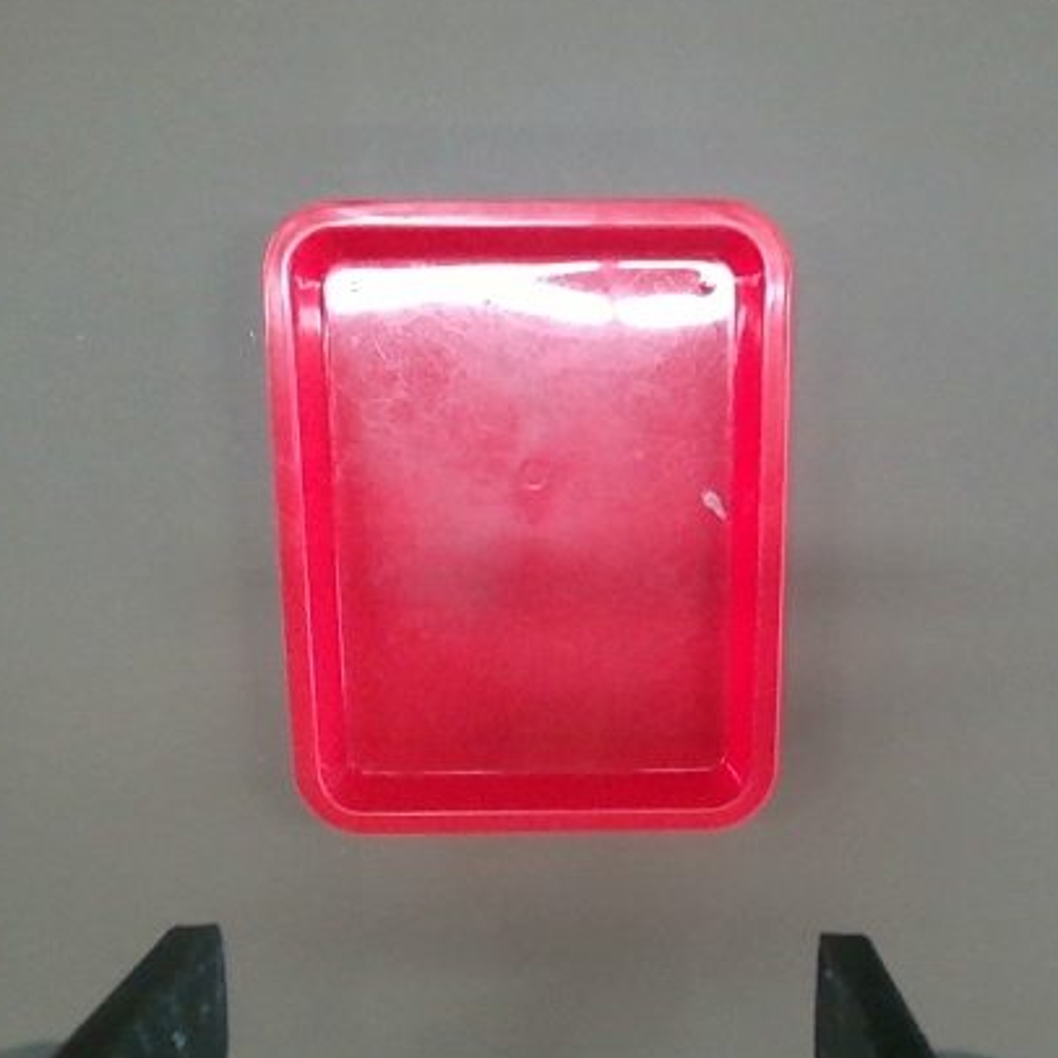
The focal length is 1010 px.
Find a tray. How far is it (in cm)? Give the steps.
Location: (530, 392)
Edges: (526, 201), (526, 829)
Size in pixels = 829 - 201 = 628 px
Real size ≈ 33.1 cm
Distance = focal length * real size / size in pixels = 1010 * 33.1 / 628 = 53.2 cm
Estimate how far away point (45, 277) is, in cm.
52.9
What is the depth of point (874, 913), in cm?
60.1
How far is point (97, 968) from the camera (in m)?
0.60
